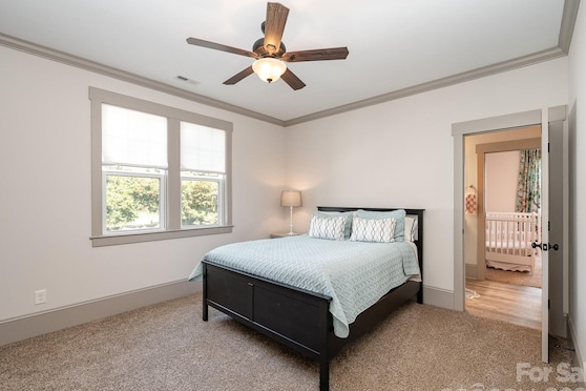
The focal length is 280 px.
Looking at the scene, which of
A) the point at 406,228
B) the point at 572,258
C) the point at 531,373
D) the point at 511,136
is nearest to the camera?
the point at 531,373

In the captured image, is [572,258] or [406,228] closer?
[572,258]

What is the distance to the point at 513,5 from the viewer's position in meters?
2.14

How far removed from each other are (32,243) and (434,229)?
4.33 meters

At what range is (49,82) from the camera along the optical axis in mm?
2756

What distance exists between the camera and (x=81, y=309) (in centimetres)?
289

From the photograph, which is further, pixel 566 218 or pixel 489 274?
pixel 489 274

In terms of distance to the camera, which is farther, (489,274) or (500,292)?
(489,274)

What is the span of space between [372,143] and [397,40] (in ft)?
5.39

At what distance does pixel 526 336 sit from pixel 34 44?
5370 millimetres

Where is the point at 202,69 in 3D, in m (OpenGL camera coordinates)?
(-1.03, 1.41, -3.18)

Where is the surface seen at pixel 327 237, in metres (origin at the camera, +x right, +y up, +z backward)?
(0.45, -0.55, -3.72)

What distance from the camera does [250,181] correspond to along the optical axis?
4.64m

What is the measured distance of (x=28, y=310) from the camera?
2.60 meters

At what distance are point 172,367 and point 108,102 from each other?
2800mm

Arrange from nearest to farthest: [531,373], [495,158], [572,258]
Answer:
[531,373], [572,258], [495,158]

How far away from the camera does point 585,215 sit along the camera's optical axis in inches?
74.6

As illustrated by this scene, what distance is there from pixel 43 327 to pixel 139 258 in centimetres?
103

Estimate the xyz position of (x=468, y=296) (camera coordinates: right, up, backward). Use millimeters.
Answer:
(2365, -1367, -3785)

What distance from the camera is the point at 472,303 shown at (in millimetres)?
3547

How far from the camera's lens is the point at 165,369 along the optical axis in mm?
2125

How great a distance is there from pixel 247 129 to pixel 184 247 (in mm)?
2093

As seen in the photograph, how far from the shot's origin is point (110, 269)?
123 inches
